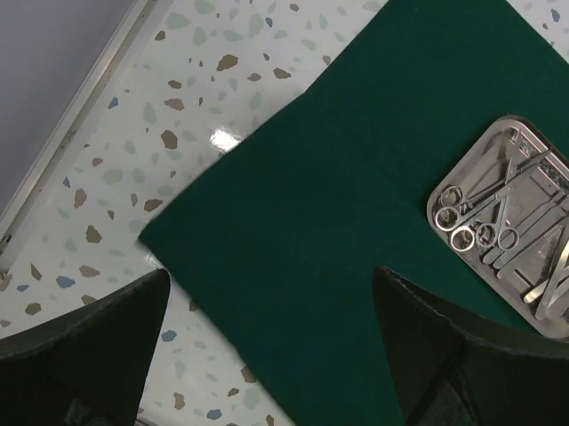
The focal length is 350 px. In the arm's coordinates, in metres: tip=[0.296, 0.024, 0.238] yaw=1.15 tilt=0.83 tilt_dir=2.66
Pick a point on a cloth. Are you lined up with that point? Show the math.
Cloth: pixel (276, 240)
Where the gripper would land if it went straight down: (265, 236)
Gap right in the picture ≈ 0.011 m
Gap up in the picture ≈ -0.004 m
Picture right, in the arm's axes = (cos(yaw), sin(yaw)) = (cos(1.15), sin(1.15)) = (0.408, 0.913)
Picture up, in the arm's axes = (-sin(yaw), cos(yaw)) = (-0.913, 0.408)
Move = gap right · picture right + gap up · picture up = 0.011 · (0.408, 0.913) + (-0.004) · (-0.913, 0.408) = (0.008, 0.008) m
Target = tip + move = (0.296, 0.024) + (0.008, 0.008) = (0.304, 0.032) m
Length of the move = √(0.008² + 0.008²) = 0.011 m
Lined up (within 0.02 m)? 0.011 < 0.02, so yes
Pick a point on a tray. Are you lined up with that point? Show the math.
Tray: pixel (514, 253)
Where the gripper would land if it went straight down: (265, 236)
Gap right in the picture ≈ 0.284 m
Gap up in the picture ≈ -0.021 m
Picture right, in the arm's axes = (cos(yaw), sin(yaw)) = (cos(1.15), sin(1.15)) = (0.408, 0.913)
Picture up, in the arm's axes = (-sin(yaw), cos(yaw)) = (-0.913, 0.408)
Move = gap right · picture right + gap up · picture up = 0.284 · (0.408, 0.913) + (-0.021) · (-0.913, 0.408) = (0.135, 0.251) m
Target = tip + move = (0.296, 0.024) + (0.135, 0.251) = (0.431, 0.275) m
Length of the move = √(0.135² + 0.251²) = 0.285 m
Lined up (within 0.02 m)? 0.285 ≥ 0.02, so no
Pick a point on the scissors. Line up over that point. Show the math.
Scissors: pixel (451, 217)
Where the gripper would land if it went straight down: (265, 236)
Gap right in the picture ≈ 0.207 m
Gap up in the picture ≈ 0.020 m
Picture right, in the arm's axes = (cos(yaw), sin(yaw)) = (cos(1.15), sin(1.15)) = (0.408, 0.913)
Picture up, in the arm's axes = (-sin(yaw), cos(yaw)) = (-0.913, 0.408)
Move = gap right · picture right + gap up · picture up = 0.207 · (0.408, 0.913) + 0.020 · (-0.913, 0.408) = (0.066, 0.197) m
Target = tip + move = (0.296, 0.024) + (0.066, 0.197) = (0.362, 0.221) m
Length of the move = √(0.066² + 0.197²) = 0.208 m
Lined up already (within 0.02 m)? 0.208 ≥ 0.02, so no
